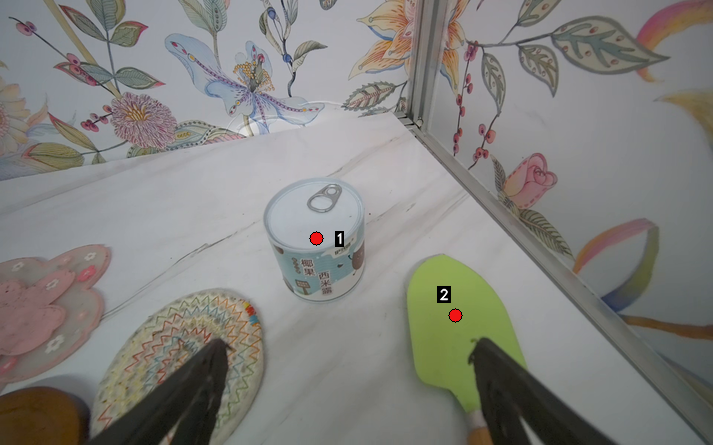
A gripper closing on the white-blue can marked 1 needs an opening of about 7 centimetres.
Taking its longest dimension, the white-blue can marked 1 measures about 9 centimetres.
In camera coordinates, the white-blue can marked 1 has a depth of 17 centimetres.
